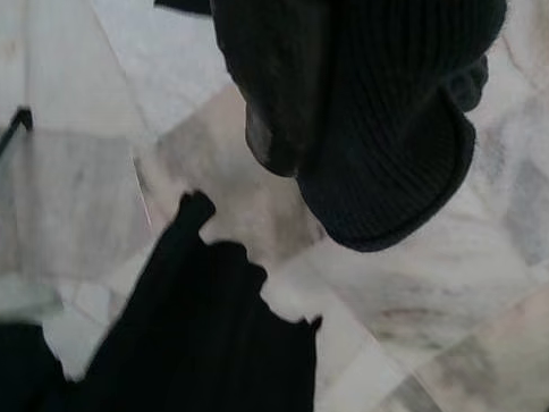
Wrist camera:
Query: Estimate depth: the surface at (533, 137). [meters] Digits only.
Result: 0.673
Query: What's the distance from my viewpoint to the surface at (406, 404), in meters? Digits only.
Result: 0.939
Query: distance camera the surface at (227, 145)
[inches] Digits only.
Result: 30.5
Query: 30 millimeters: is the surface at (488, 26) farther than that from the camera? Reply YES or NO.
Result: YES
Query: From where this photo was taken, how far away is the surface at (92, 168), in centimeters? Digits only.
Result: 84.8
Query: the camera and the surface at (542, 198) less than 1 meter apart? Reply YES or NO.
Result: YES
